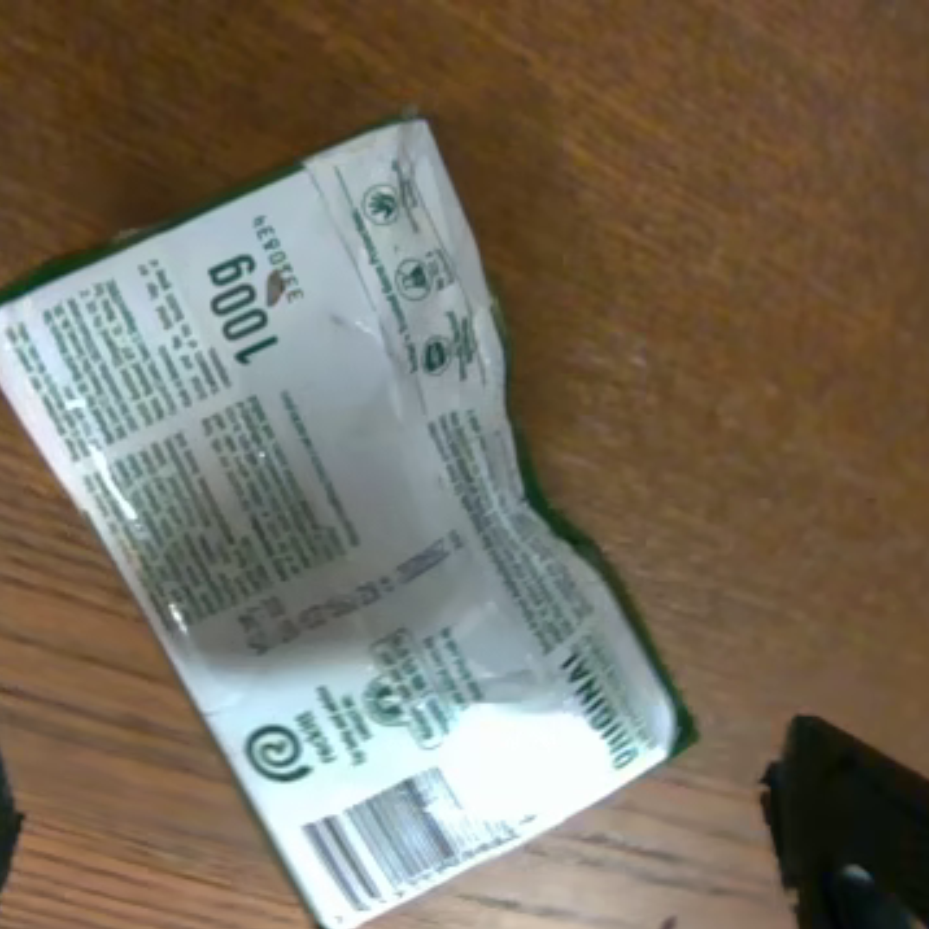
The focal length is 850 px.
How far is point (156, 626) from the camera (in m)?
0.091
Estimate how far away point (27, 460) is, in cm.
11.5
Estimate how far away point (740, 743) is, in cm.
14.4
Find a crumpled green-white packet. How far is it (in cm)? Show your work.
Pixel: (320, 520)
Endpoints: (195, 217), (482, 859)
Size in the image = √((482 - 195)² + (859 - 217)²) = 703 px
Physical size ≈ 8.2 cm
Depth = focal length · physical size / size in the image = 850 · 8.2 / 703 = 9.9 cm
